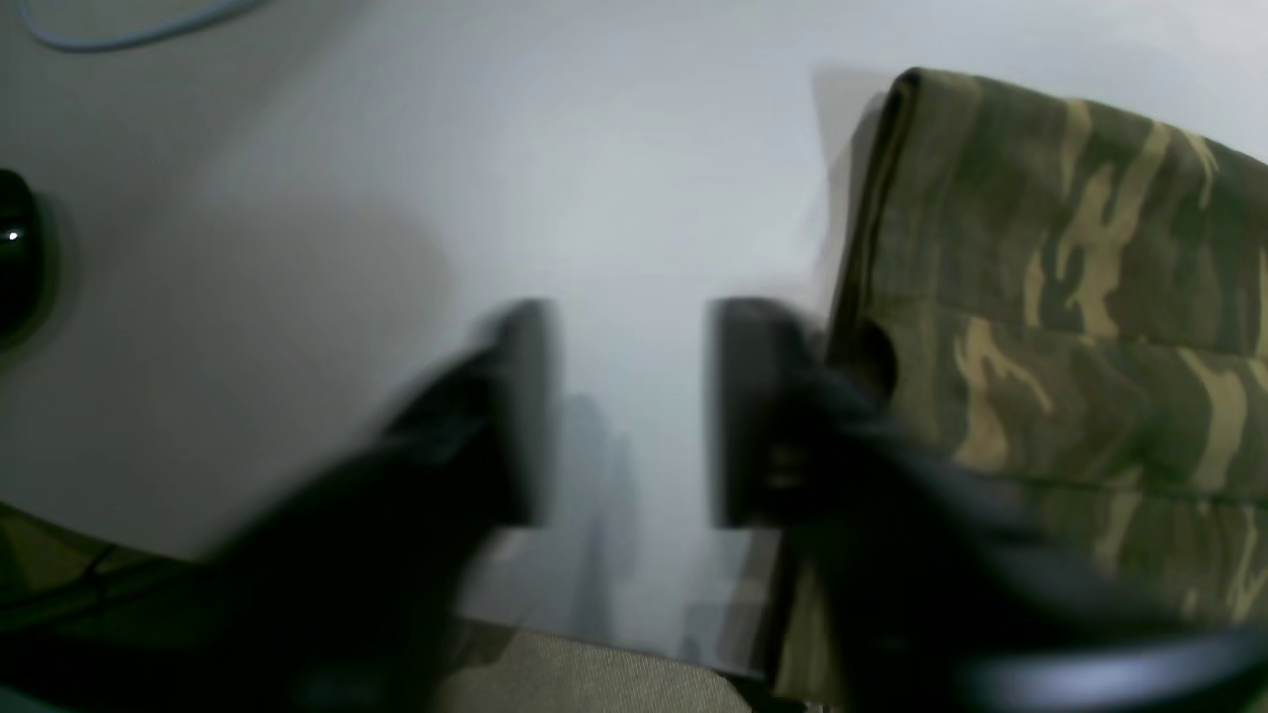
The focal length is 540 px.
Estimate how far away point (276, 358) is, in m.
0.203
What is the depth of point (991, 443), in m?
0.168
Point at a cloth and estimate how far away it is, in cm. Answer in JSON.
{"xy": [1054, 280], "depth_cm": 18.6}
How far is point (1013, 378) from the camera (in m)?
0.172
